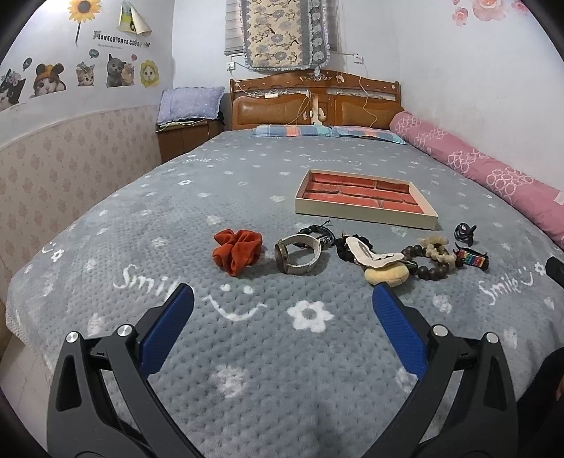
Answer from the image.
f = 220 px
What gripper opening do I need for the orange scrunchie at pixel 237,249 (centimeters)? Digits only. 7.0
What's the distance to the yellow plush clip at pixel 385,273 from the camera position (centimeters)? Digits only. 24.8
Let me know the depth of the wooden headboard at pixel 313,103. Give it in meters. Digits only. 1.861
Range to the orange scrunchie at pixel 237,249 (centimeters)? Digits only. 29.0
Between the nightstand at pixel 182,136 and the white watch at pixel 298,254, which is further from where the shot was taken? nightstand
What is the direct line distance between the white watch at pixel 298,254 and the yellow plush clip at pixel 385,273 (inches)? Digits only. 5.8
